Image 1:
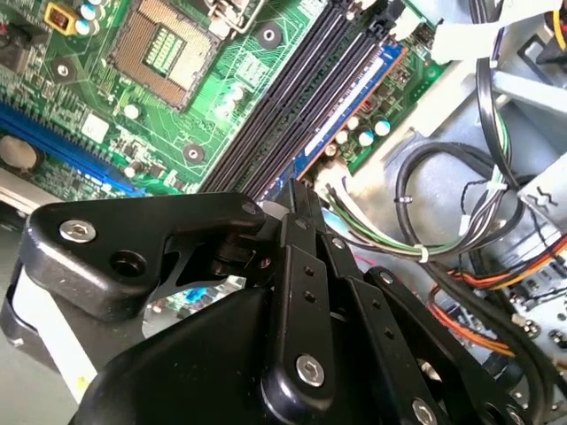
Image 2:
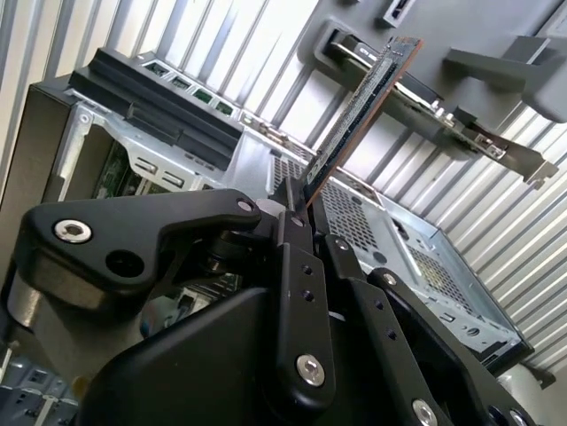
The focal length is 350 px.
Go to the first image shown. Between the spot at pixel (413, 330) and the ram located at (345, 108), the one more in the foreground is the spot at pixel (413, 330).
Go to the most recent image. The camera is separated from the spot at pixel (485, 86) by 13 inches.
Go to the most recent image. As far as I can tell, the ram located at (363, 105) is 5 inches from the camera.
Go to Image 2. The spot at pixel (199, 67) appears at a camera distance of 12 inches.
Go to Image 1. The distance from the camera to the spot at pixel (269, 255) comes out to 4 inches.
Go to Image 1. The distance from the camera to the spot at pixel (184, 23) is 6 inches.
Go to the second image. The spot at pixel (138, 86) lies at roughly 8 inches from the camera.
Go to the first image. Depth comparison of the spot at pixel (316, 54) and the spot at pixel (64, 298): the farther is the spot at pixel (316, 54).
